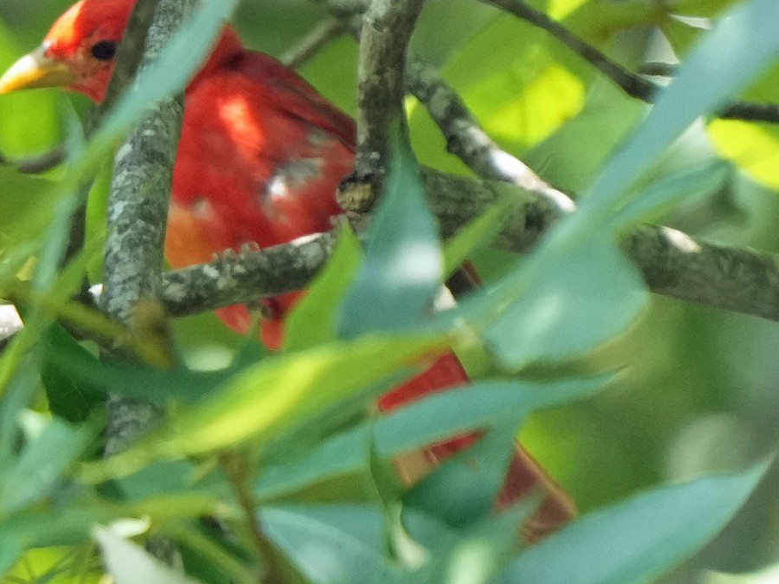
pixel (600, 537) camera depth ... 47.1 cm
depth at the thin twig at (265, 543) ... 46.4 cm
depth of the green leaf at (423, 428) ... 45.8 cm
pixel (378, 271) camera range ... 45.3 cm
